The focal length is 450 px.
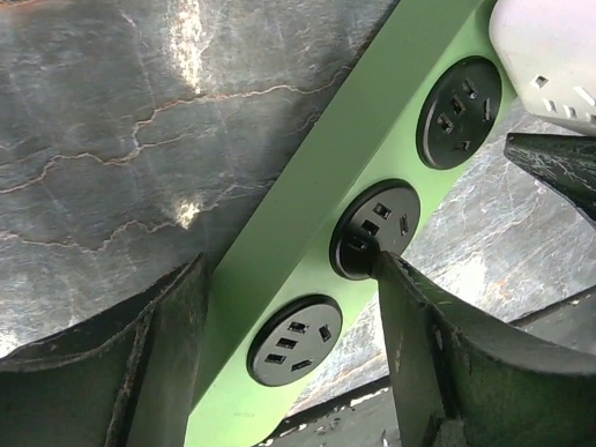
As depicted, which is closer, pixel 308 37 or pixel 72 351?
pixel 72 351

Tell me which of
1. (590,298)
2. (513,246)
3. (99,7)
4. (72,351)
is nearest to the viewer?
(72,351)

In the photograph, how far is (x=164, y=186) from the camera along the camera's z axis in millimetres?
136

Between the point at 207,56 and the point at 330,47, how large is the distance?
0.135 ft

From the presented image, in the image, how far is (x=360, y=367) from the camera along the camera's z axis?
23.8 centimetres

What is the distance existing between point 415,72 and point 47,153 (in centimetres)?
10.3

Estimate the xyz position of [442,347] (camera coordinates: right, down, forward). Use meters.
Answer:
(0.027, 0.023, 0.084)

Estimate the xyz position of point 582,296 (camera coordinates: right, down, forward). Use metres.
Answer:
(0.222, 0.057, 0.352)

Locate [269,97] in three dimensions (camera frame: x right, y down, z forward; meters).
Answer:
(-0.009, -0.039, 0.139)

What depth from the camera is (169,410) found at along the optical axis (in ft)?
0.343

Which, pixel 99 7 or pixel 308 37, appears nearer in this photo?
pixel 99 7

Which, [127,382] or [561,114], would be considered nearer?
[127,382]

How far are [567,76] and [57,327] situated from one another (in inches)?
6.39

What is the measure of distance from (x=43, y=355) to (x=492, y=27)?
0.441 feet

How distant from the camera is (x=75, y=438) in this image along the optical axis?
0.207 ft

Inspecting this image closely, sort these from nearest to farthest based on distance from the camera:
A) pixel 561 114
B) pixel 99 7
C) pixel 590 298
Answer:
pixel 99 7 → pixel 561 114 → pixel 590 298

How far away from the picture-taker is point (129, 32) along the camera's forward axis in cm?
11.1

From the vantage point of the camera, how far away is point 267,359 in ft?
0.479

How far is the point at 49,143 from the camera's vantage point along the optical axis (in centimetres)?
11.4

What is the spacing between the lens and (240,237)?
0.153 m

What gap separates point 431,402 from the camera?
3.54 inches

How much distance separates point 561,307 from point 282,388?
0.886ft
